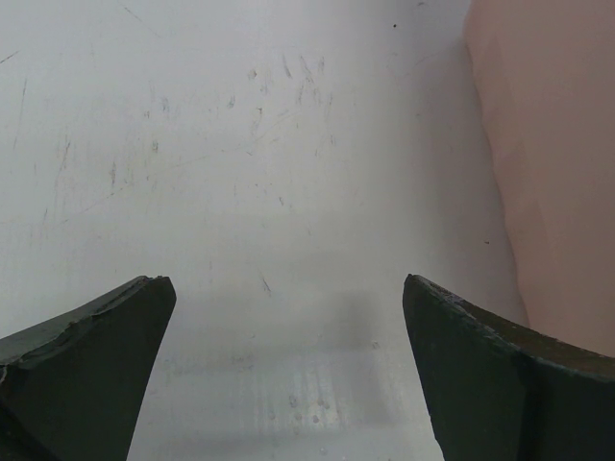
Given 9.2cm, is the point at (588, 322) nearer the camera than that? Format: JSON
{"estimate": false}

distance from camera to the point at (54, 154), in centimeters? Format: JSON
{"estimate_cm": 21.1}

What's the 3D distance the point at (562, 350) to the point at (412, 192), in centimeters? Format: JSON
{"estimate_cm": 13.2}

